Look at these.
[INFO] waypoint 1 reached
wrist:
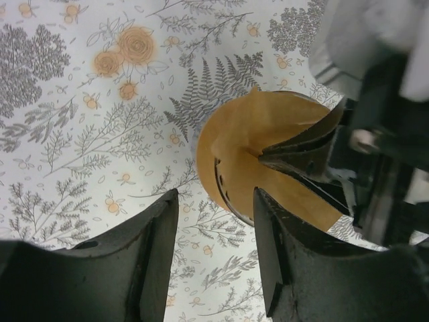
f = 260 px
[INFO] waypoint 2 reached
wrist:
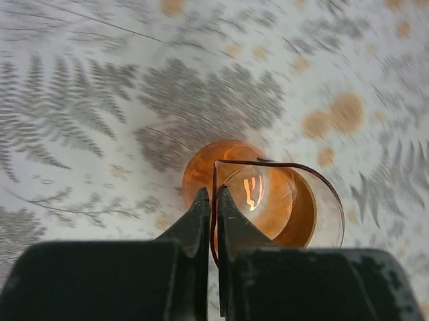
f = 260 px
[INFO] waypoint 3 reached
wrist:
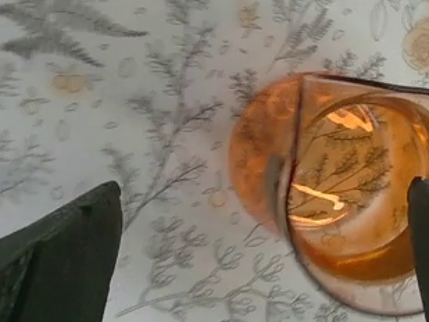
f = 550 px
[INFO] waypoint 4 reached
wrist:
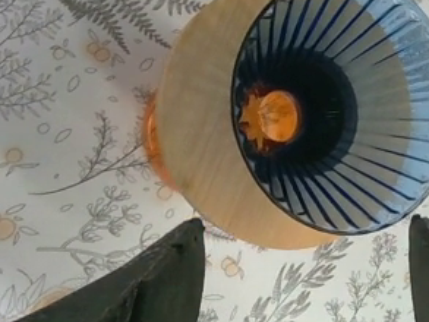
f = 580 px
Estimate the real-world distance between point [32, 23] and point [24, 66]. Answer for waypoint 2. 35 millimetres
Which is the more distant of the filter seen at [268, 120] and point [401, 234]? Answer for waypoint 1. The filter seen at [268, 120]
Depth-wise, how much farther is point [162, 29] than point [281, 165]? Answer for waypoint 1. 147 millimetres
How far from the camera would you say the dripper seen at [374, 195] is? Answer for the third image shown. 293 millimetres
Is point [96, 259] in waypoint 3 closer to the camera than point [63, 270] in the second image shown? No
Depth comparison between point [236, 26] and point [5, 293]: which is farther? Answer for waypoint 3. Point [236, 26]
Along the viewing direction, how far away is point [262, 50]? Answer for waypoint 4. 227 millimetres
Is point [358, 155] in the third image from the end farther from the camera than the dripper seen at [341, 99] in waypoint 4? Yes
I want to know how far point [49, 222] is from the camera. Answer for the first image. 318 millimetres
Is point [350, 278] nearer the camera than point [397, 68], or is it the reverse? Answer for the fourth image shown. Point [397, 68]
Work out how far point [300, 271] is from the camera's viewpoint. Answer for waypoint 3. 296 millimetres
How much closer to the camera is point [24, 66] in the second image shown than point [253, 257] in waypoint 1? 172 millimetres
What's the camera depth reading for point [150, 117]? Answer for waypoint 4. 375 millimetres
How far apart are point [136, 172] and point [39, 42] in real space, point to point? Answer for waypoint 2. 134 millimetres
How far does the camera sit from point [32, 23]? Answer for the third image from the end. 214 millimetres
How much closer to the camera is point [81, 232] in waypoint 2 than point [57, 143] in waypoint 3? 43 millimetres
